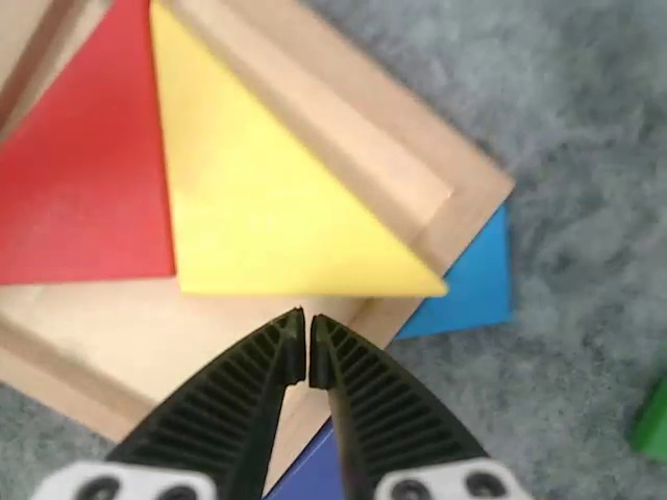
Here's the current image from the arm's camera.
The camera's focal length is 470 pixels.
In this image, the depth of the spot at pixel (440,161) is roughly 11.8 cm.
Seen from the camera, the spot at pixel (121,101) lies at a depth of 11.1 cm.
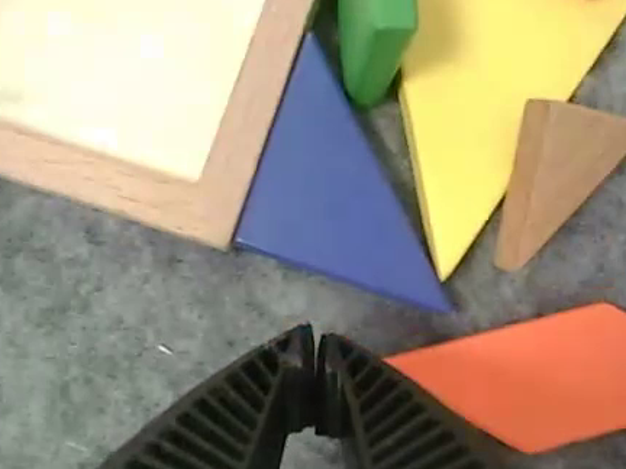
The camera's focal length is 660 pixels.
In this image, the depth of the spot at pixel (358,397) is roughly 10.8 cm.
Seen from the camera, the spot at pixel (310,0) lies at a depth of 14.0 cm.
